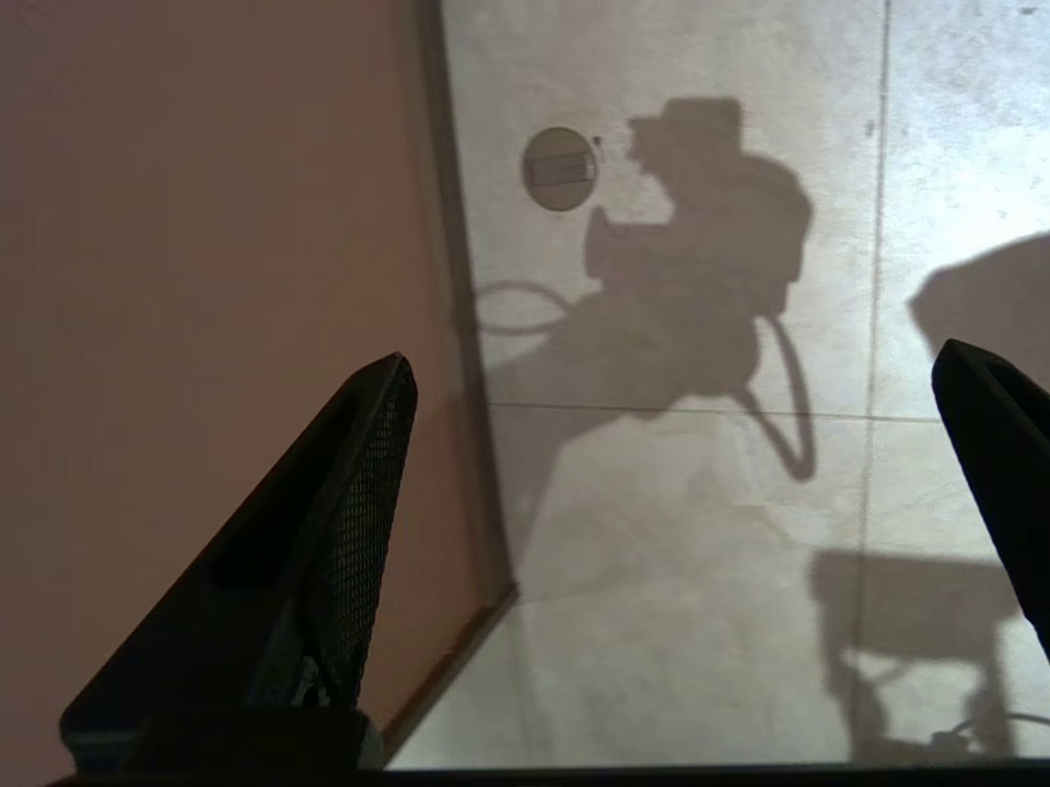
The round floor drain is approximately 2.2 inches in width.
